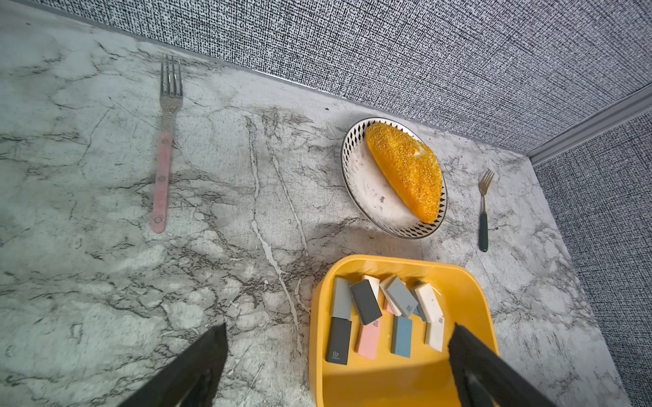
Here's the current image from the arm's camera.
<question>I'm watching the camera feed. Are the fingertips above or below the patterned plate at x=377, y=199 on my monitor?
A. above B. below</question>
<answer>B</answer>
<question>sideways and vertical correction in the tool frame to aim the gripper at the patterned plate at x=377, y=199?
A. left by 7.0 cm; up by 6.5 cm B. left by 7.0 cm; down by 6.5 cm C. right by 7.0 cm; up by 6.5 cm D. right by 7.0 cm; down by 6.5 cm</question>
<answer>D</answer>
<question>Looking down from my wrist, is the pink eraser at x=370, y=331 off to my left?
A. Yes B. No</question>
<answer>B</answer>
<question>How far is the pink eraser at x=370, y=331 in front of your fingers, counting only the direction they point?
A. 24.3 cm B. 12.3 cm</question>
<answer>B</answer>
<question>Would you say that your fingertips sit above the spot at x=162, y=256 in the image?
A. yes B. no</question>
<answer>B</answer>
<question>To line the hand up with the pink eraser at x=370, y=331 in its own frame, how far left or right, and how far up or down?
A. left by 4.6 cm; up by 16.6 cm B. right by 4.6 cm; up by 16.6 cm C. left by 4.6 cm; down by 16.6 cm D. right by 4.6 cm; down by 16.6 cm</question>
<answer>D</answer>
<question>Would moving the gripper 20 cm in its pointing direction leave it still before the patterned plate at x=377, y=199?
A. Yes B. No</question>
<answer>A</answer>
